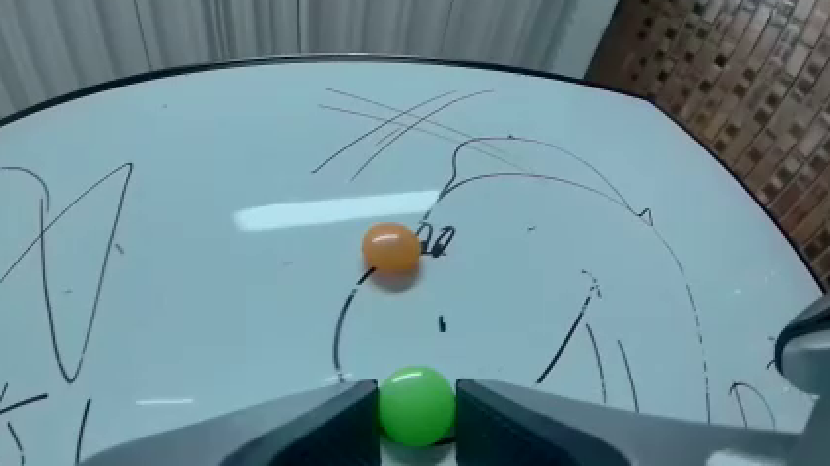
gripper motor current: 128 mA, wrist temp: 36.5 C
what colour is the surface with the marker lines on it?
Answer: White
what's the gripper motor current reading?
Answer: 128 mA
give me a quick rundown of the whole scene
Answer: A gripper is holding a shiny green round object over a white, glossy board covered in dark marker scribbles. A round orange object sits on the board just beyond it. There's a pale ridged surface behind the board and a brown woven-looking texture at the top right.
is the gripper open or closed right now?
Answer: Closed on an object
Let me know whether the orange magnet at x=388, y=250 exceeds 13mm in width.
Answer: yes
